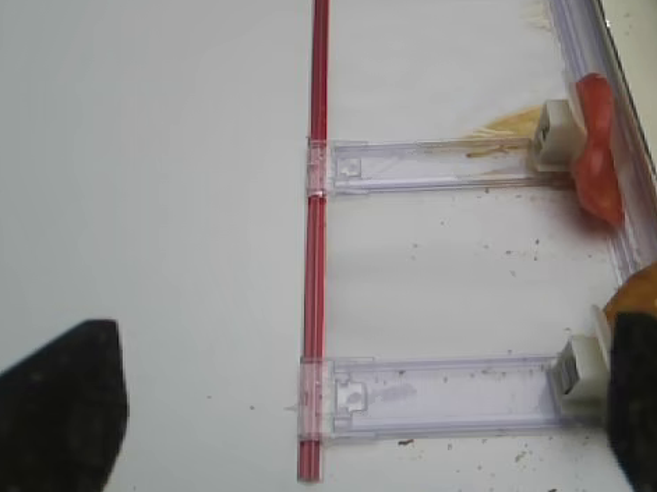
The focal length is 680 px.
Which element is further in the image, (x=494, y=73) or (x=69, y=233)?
(x=494, y=73)

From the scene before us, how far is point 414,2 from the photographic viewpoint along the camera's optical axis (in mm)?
475

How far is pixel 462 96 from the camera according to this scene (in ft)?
1.400

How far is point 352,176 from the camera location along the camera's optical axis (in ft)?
1.324

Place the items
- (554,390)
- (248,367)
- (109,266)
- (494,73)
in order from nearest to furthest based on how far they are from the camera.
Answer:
(554,390) → (248,367) → (109,266) → (494,73)

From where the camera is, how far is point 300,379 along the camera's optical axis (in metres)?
0.344

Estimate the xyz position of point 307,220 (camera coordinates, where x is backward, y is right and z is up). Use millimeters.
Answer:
(-390, -12, 14)

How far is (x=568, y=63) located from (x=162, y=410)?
0.321 metres

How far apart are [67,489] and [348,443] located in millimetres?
234

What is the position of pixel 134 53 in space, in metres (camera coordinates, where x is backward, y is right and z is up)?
(-0.472, -0.133, 0.132)

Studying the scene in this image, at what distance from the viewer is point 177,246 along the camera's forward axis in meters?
0.390

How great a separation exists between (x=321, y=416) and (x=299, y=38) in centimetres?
26.2

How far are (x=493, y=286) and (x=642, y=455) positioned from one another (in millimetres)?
254

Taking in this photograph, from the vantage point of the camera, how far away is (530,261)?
1.194 feet

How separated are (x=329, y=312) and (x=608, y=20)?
0.916ft

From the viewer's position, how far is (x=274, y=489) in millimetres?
320

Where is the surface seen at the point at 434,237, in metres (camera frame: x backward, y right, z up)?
(-0.377, 0.059, 0.005)

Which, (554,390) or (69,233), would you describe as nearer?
(554,390)

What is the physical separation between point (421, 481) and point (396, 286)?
3.86 inches

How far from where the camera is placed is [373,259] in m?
0.374

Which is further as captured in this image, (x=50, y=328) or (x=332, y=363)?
(x=50, y=328)

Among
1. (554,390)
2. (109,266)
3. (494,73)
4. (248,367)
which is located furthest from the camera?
(494,73)

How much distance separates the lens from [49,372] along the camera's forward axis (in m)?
0.099
